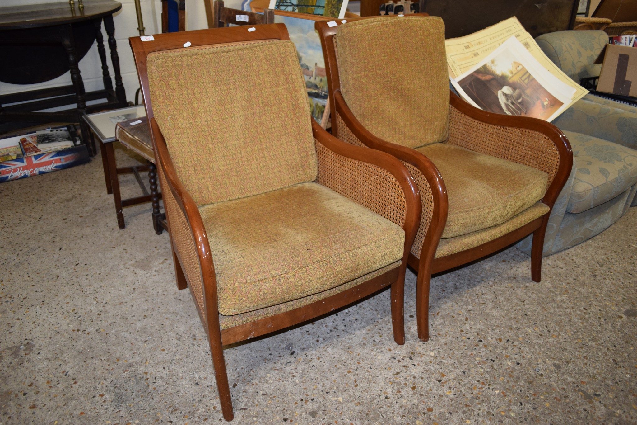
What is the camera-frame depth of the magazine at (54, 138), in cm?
283.6
